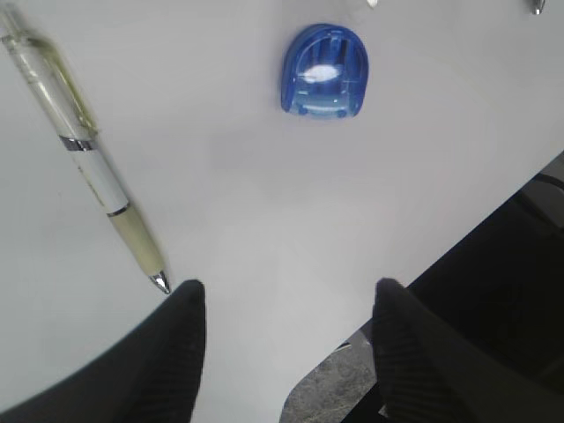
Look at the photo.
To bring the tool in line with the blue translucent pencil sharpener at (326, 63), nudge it right.
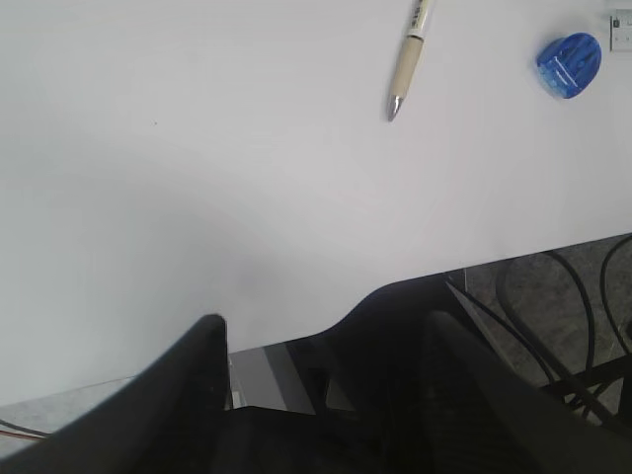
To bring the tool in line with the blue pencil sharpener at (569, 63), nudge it right.
